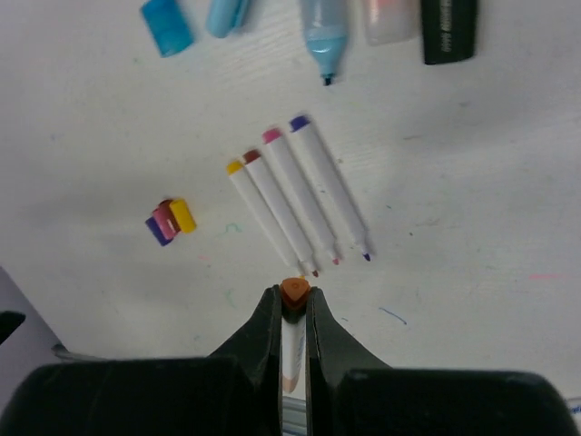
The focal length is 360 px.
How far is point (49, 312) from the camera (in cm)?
60.5
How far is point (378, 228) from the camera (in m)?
0.249
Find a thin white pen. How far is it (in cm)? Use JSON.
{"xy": [277, 149], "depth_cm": 24.2}
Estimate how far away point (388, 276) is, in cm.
26.6
